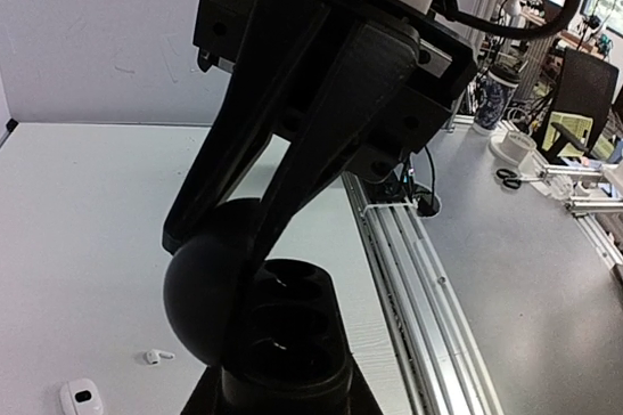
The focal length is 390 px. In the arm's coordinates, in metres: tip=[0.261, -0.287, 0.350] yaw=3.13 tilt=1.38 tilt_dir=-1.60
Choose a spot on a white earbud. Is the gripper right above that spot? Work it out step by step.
White earbud: at (155, 355)
Spot straight below the gripper: (278, 371)
Offset right in the picture ~ -0.119 m
Offset up in the picture ~ 0.157 m
Picture right, in the arm's axes = (cos(yaw), sin(yaw)) = (cos(3.13), sin(3.13)) = (-1.000, 0.012)
Picture up, in the arm's axes = (-sin(yaw), cos(yaw)) = (-0.012, -1.000)
Move = offset right * picture right + offset up * picture up = -0.119 * (-1.000, 0.012) + 0.157 * (-0.012, -1.000) = (0.117, -0.158) m
New position = tip + move = (0.261, -0.287) + (0.117, -0.158) = (0.378, -0.445) m
Distance to move = sqrt(0.117**2 + (-0.158)**2) = 0.197 m
Lined up (within 0.02 m)? 0.197 >= 0.02, so no
